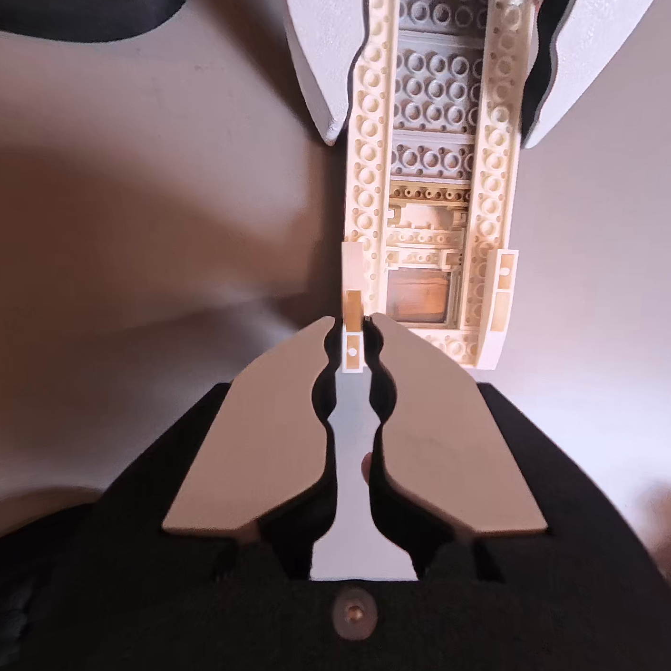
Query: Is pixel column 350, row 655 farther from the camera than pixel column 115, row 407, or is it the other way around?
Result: pixel column 115, row 407
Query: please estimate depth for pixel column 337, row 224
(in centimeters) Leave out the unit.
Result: 15.9
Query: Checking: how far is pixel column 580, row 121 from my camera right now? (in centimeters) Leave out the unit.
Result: 15.4
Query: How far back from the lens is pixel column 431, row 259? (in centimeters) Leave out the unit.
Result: 15.7
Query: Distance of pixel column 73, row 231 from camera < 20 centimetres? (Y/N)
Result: Y
